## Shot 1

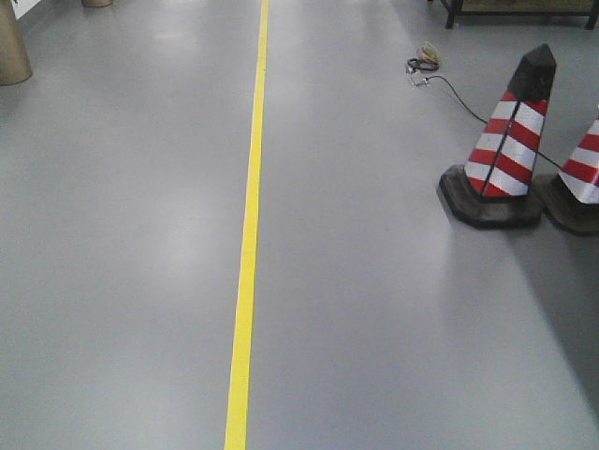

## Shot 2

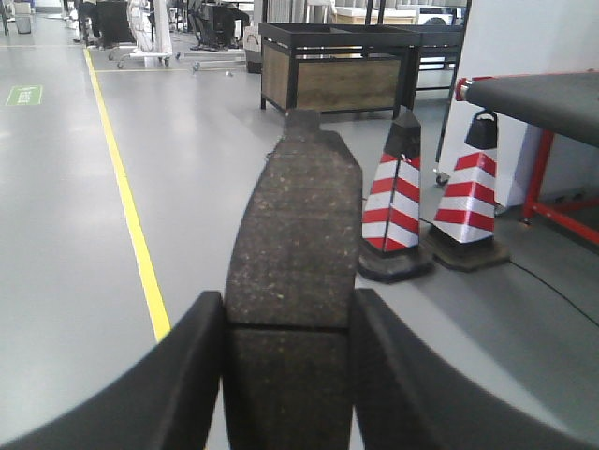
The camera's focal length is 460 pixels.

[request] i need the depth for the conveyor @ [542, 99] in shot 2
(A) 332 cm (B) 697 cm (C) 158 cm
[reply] C
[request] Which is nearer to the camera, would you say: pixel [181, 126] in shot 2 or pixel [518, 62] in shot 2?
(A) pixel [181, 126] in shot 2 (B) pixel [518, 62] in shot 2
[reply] B
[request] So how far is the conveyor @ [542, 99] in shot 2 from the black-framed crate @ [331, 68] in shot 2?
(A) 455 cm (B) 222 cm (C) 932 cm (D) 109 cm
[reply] B
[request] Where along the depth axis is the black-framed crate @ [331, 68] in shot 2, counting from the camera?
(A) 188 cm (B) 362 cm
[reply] B
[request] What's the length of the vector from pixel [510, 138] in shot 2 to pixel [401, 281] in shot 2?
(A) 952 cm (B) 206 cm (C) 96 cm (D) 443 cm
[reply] C
